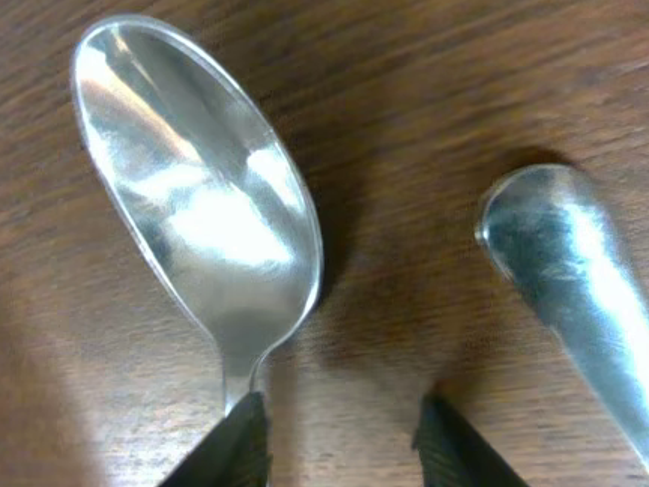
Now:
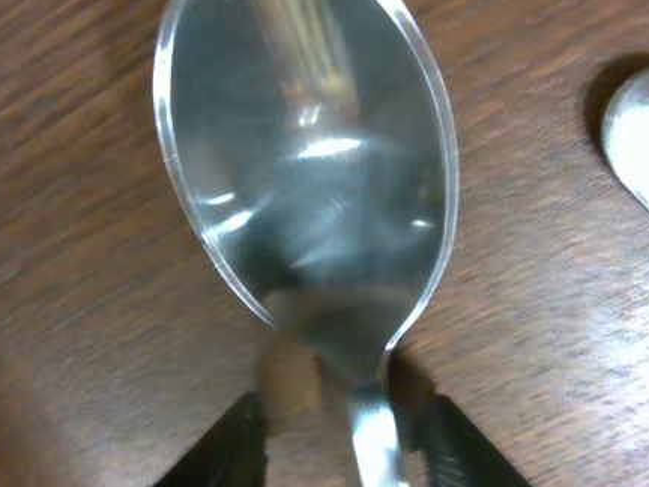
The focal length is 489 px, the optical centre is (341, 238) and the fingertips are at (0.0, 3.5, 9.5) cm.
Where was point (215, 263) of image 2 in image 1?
[141, 248]
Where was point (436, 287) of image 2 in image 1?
[308, 314]
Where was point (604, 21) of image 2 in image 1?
[503, 108]
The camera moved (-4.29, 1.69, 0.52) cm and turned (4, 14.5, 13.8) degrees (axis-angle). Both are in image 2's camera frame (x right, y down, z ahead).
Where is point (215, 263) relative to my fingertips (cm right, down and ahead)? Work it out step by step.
In image 1: (141, 248)
Lens distortion: small
Without the rotation = (141, 248) rotated by (-4, -14.5, -13.8) degrees = (-11, 358)
Disparity in x = -11 - 215 = -226 px
Pixels from centre = -11 - 341 = -352 px
Depth = (focal length * move right - pixels from centre * move ahead) / disparity = (489 * (-4.29) - (-352) * 0.52) / (-226) = (-2097.81 - (-183.04)) / (-226) = -1914.77 / (-226) = 8.5 cm
Right of the camera = (x - centre x) * depth / focal length = (215 - 341) * 8.5 / 489 = -2.2 cm
Down from the camera = (y - centre y) * depth / focal length = (263 - 238) * 8.5 / 489 = 0.4 cm
From the fingertips = (right, down, depth) - fingertips = (-2.2, 0.4, 8.5) - (0.0, 3.5, 9.5) = (-2.2, -3.1, -1.0) cm
Would the fingertips close on that exact spot? no
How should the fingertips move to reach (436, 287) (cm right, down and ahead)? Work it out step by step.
In image 1: (308, 314)
Lens distortion: small
Without the rotation = (308, 314) rotated by (-4, -14.5, -13.8) degrees = (204, 375)
Disparity in x = 204 - 436 = -232 px
Pixels from centre = 204 - 341 = -137 px
Depth = (focal length * move right - pixels from centre * move ahead) / disparity = (489 * (-4.29) - (-137) * 0.52) / (-232) = (-2097.81 - (-71.24)) / (-232) = -2026.57 / (-232) = 8.7 cm
Right of the camera = (x - centre x) * depth / focal length = (436 - 341) * 8.7 / 489 = 1.7 cm
Down from the camera = (y - centre y) * depth / focal length = (287 - 238) * 8.7 / 489 = 0.9 cm
From the fingertips = (right, down, depth) - fingertips = (1.7, 0.9, 8.7) - (0.0, 3.5, 9.5) = (1.7, -2.6, -0.8) cm
Would the fingertips close on that exact spot? no
